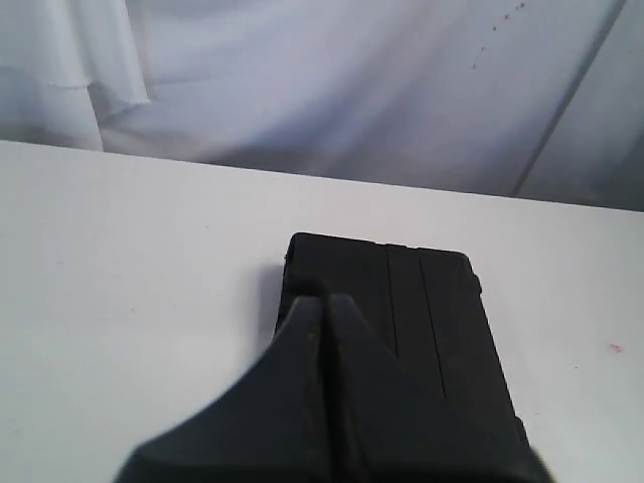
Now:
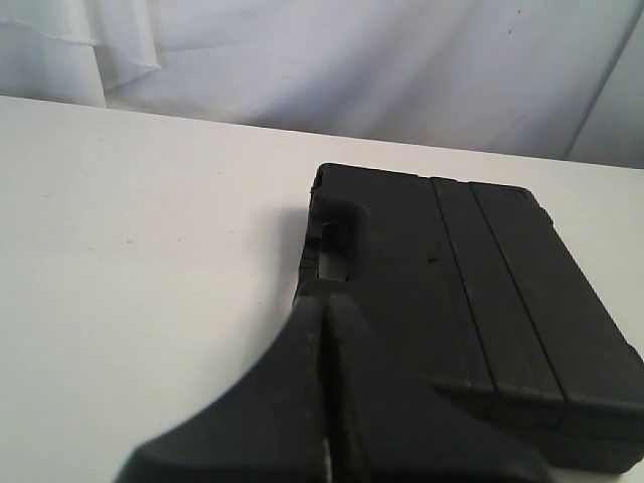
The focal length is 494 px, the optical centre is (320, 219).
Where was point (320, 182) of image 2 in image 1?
[292, 256]
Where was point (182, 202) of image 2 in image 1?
[175, 264]
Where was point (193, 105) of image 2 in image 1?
[181, 133]
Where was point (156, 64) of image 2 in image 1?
[146, 99]
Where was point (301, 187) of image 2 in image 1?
[278, 243]
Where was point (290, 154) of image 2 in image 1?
[269, 202]
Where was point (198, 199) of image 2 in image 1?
[188, 259]
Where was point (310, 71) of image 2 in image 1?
[289, 106]
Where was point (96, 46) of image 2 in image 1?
[89, 86]
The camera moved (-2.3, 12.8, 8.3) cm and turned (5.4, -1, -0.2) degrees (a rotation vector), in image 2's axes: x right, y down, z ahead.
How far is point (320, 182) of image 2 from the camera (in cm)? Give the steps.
Same point in image 1: (292, 256)
Lens distortion: small
With the camera's turn undone = (292, 256) rotated by (-5.4, 1, 0.2) degrees = (300, 303)
Shift in y = 303 - 182 = 121 px
Pixels from centre = 303 - 219 = 84 px
Depth = (focal length * move down - pixels from centre * move ahead) / shift = (494 * 12.8 - 84 * 8.3) / 121 = (6323.2 - 697.2) / 121 = 5626 / 121 = 46.5 cm
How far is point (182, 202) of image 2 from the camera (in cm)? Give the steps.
Same point in image 1: (175, 264)
Lens distortion: small
With the camera's turn undone = (175, 264) rotated by (-5.4, 1, 0.2) degrees = (182, 311)
Shift in y = 311 - 202 = 109 px
Pixels from centre = 311 - 219 = 92 px
Depth = (focal length * move down - pixels from centre * move ahead) / shift = (494 * 12.8 - 92 * 8.3) / 109 = (6323.2 - 763.6) / 109 = 5559.6 / 109 = 51.0 cm
